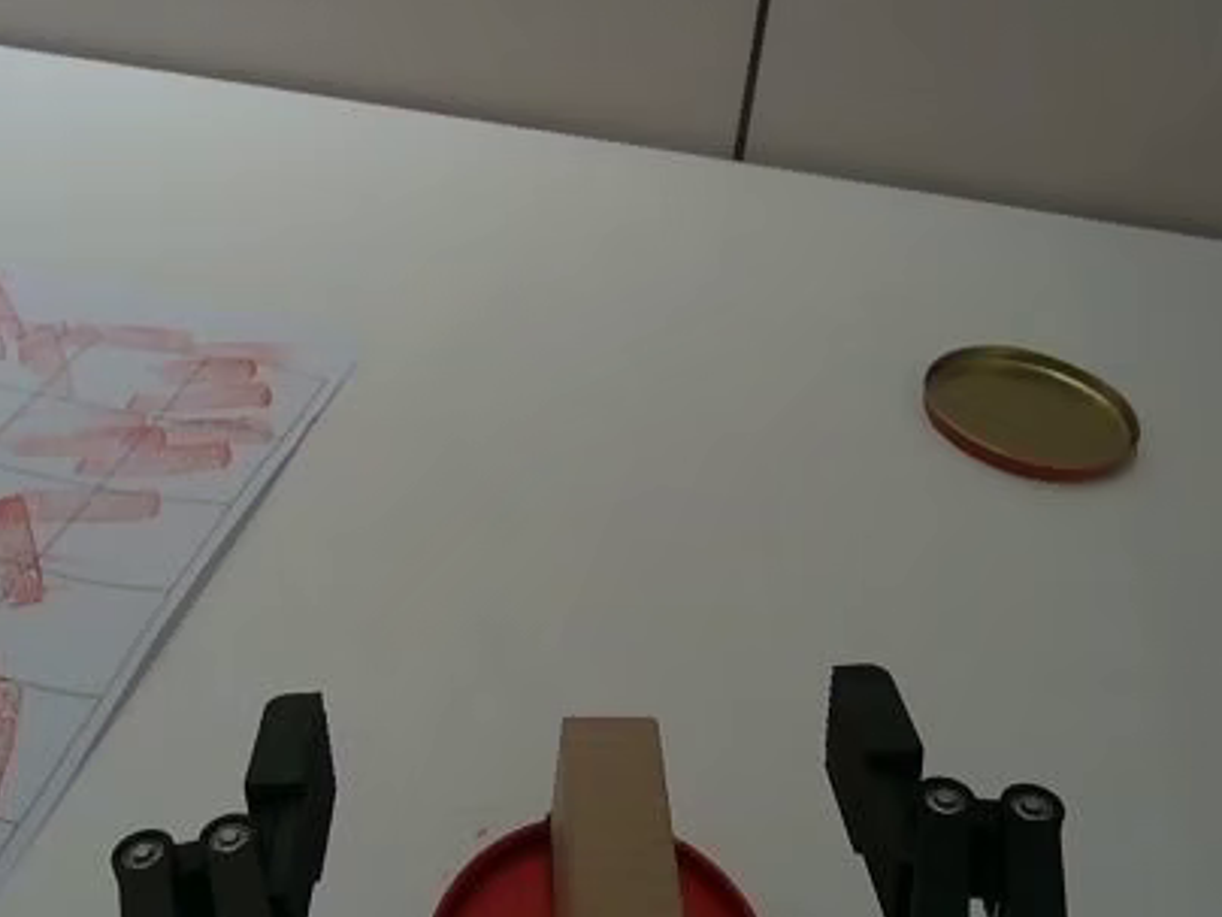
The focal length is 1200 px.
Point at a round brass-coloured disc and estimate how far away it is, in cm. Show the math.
Position in the image: (1023, 410)
Edge pixels: (928, 379), (1134, 448)
Size in the image = √((1134 - 928)² + (448 - 379)²) = 217 px
Physical size ≈ 6.3 cm
Distance from the camera = focal length · physical size / size in the image = 1200 · 6.3 / 217 = 34.8 cm
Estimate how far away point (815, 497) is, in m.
0.333
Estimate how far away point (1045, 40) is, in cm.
46.0
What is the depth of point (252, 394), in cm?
35.3
